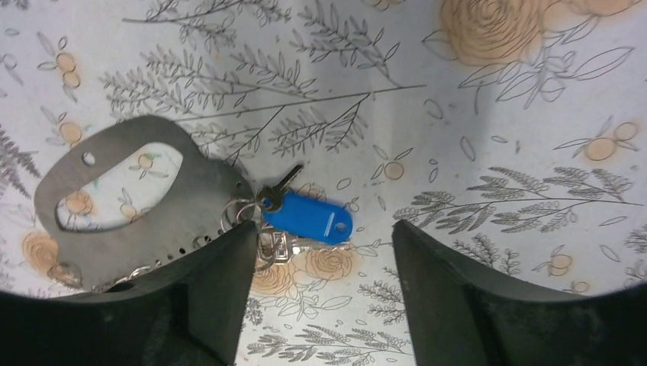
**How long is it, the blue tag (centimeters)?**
Looks like 3.9 centimetres.

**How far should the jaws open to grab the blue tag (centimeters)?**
That'd be about 2.0 centimetres.

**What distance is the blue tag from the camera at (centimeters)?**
17.0 centimetres or so.

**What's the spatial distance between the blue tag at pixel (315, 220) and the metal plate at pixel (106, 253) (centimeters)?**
The distance is about 13.9 centimetres.

